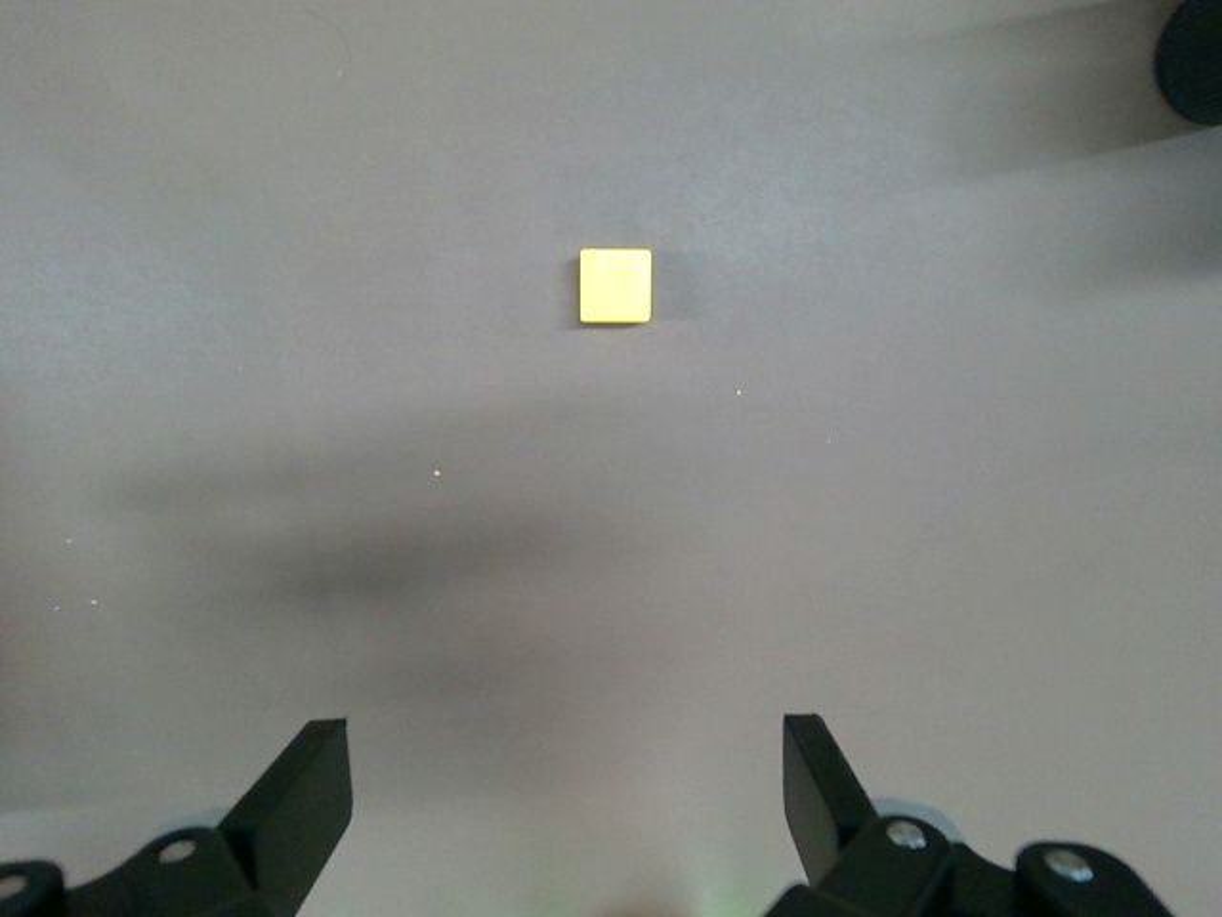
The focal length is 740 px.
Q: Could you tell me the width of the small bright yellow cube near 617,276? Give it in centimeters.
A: 4.8
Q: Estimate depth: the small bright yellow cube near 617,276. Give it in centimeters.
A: 51.4
